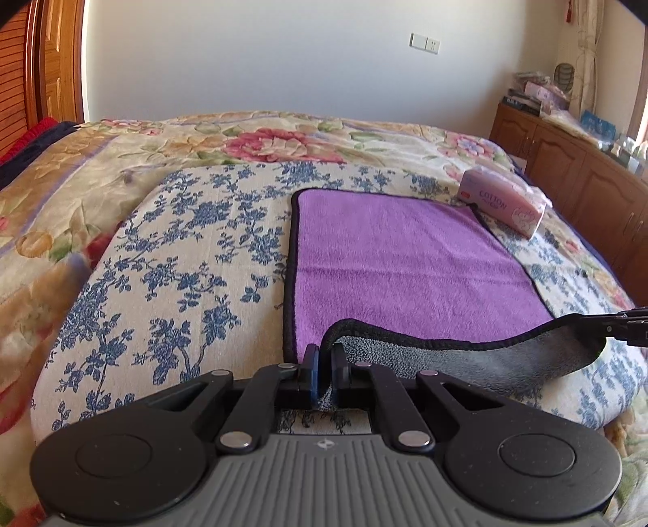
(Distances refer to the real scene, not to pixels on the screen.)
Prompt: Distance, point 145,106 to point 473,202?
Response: about 172.6 cm

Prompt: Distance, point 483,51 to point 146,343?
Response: about 203.3 cm

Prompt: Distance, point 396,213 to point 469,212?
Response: about 13.9 cm

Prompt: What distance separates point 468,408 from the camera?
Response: about 7.7 cm

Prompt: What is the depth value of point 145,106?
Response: about 126.2 cm

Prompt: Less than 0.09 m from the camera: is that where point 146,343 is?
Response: no

